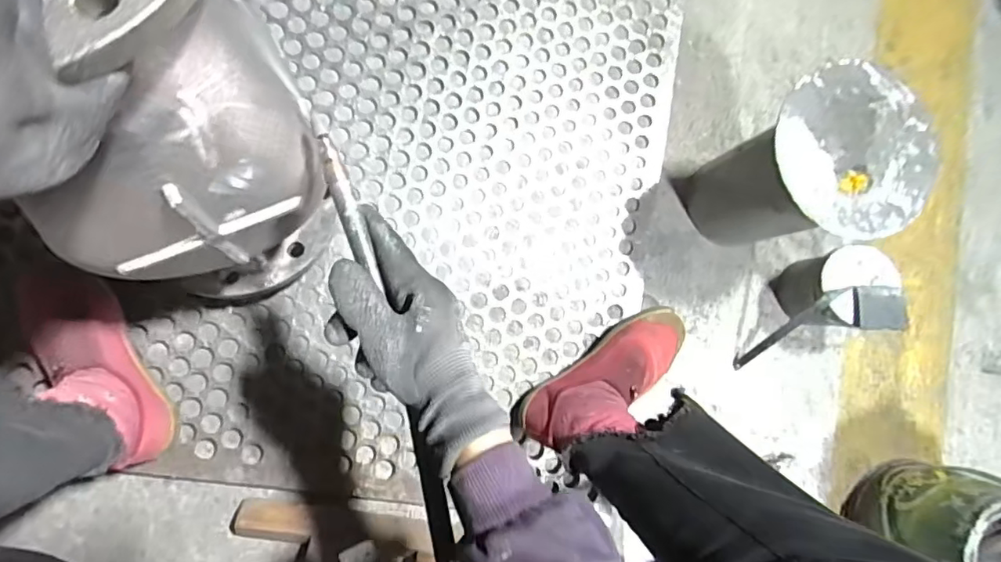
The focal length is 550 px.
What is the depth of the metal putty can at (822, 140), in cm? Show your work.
Opposite edges: (671, 180), (935, 180)
True size: about 27.1 cm
Size in the image = 935 - 671 = 264 px
Distance from the camera = focal length * true size / size in the image = 550 * 27.1 / 264 = 56.5 cm
